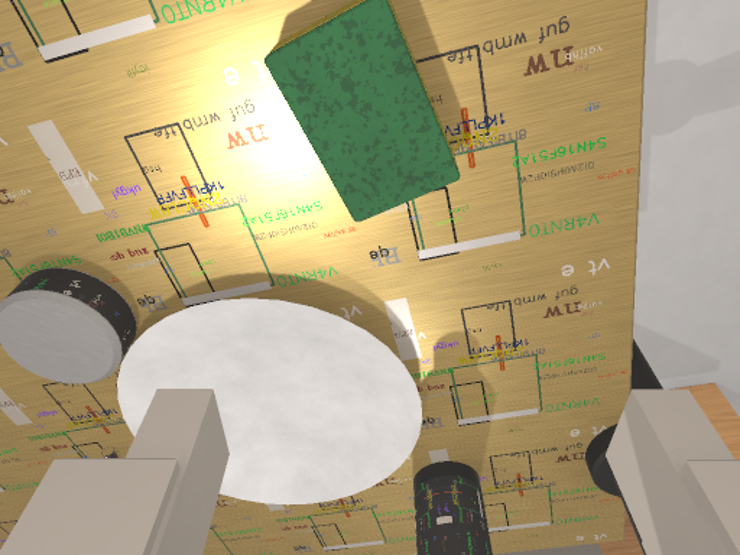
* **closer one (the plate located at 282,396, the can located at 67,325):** The can.
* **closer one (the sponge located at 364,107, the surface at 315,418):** The sponge located at 364,107.
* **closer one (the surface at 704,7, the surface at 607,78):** The surface at 607,78.
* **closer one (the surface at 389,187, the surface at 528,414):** The surface at 389,187.
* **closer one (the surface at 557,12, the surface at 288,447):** The surface at 557,12.
